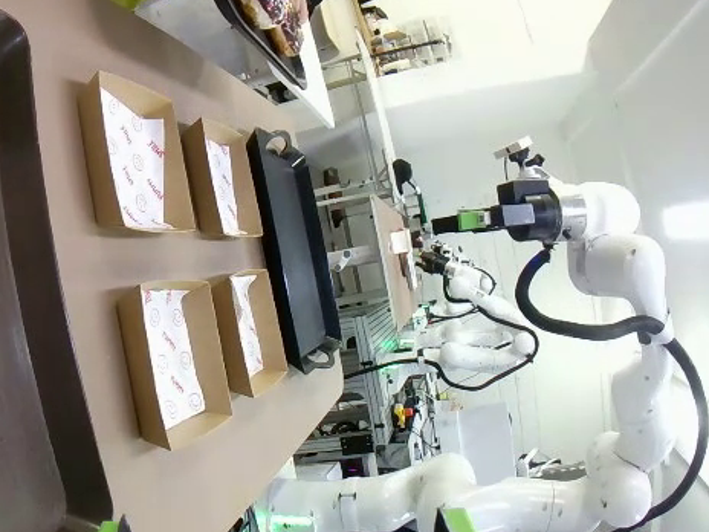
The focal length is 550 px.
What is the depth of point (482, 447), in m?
2.407
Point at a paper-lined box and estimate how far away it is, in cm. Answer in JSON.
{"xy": [133, 147], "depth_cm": 50.9}
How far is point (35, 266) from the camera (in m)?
0.346
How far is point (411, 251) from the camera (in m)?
2.811
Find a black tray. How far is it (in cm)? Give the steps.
Pixel: (275, 201)
Opposite edges: (272, 134), (317, 366)
Size in pixels = √((317 - 272)² + (366 - 134)²) = 236 px
Real size ≈ 41.1 cm
Depth = focal length × real size / size in pixels = 550 × 41.1 / 236 = 95.8 cm
